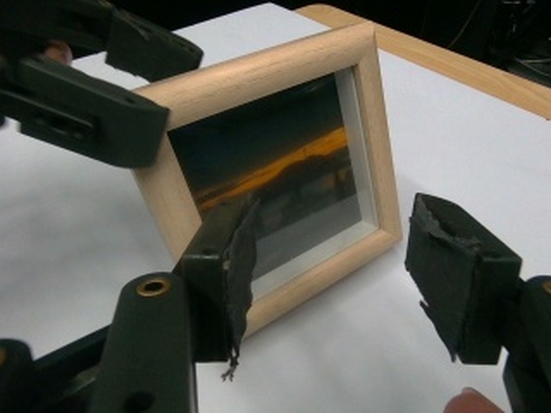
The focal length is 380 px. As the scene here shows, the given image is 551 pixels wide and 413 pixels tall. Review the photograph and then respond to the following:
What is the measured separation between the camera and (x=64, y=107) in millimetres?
111

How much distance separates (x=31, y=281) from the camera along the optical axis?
227mm

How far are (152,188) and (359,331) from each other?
0.123m

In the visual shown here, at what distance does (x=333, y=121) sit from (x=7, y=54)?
0.462 ft

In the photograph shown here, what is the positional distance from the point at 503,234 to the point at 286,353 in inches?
6.03

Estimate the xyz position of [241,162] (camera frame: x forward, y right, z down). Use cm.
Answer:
(16.4, -1.4, -1.9)

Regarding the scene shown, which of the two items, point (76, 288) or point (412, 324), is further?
point (76, 288)

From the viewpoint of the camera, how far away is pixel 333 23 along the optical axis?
517mm

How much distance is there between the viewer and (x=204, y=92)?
0.435 feet

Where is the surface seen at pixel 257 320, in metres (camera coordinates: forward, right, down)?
(0.178, -0.008, 0.054)

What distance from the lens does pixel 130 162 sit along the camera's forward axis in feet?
0.404

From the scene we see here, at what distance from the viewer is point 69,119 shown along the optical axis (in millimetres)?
111

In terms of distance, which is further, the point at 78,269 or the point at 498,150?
the point at 498,150

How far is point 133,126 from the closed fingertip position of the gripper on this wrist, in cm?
6.6

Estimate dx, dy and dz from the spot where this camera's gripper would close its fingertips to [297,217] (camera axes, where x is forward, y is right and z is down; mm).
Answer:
(76, -4, -1)

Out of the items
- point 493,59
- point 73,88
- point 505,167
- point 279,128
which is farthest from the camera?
point 493,59

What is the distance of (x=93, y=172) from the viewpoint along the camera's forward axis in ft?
0.960

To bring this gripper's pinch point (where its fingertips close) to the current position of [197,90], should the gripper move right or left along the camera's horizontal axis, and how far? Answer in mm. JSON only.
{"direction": "left", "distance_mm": 42}

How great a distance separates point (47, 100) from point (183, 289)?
0.078 metres

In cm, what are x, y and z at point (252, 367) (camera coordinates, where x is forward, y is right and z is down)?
(18.2, -1.1, 7.8)

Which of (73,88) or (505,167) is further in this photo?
(505,167)

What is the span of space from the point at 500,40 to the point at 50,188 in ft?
5.932

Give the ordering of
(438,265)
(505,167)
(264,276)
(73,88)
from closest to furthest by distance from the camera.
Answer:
(438,265) → (73,88) → (264,276) → (505,167)

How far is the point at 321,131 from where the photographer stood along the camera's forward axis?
179 millimetres

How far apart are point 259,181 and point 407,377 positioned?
4.55 inches

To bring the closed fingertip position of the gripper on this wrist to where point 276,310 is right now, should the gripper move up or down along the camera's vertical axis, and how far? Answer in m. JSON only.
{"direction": "down", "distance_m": 0.044}

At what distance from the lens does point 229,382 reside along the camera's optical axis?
178 mm
